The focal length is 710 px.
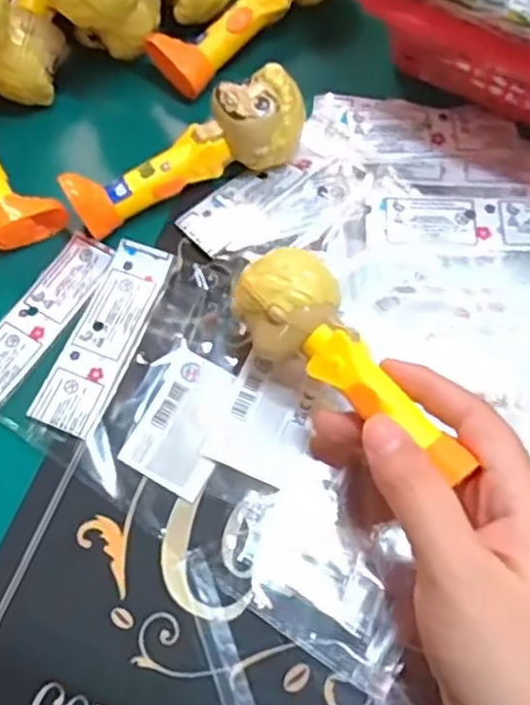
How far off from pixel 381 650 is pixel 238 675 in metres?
0.058

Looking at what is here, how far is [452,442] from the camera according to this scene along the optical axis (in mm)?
263

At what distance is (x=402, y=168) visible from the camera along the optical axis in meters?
0.365

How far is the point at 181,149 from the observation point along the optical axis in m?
0.348

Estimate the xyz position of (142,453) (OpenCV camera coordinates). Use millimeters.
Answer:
(-55, 46, 318)

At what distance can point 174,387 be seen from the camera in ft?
1.075

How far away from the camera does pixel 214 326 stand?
33.9 cm

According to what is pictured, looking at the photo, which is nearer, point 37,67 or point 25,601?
point 25,601

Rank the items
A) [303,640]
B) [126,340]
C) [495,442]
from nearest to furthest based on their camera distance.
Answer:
[495,442] → [303,640] → [126,340]

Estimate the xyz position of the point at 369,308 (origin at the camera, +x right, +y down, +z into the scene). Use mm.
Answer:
(50, -21, 341)

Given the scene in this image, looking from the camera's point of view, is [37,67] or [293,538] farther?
[37,67]

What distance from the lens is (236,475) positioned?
1.029 feet

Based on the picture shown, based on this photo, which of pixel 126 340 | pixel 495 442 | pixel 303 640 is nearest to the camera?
pixel 495 442

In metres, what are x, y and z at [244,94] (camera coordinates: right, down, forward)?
(-0.010, -0.124, 0.338)

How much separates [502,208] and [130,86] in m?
0.216

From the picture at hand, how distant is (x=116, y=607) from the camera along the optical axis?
0.296 metres

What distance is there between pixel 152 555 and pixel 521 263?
220 mm

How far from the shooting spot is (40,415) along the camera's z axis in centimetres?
31.9

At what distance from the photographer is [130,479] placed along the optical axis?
31.4 centimetres

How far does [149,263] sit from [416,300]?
0.131m

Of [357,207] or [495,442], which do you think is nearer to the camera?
[495,442]

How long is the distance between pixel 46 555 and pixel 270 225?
18.8cm

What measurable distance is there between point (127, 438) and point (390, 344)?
0.130 meters
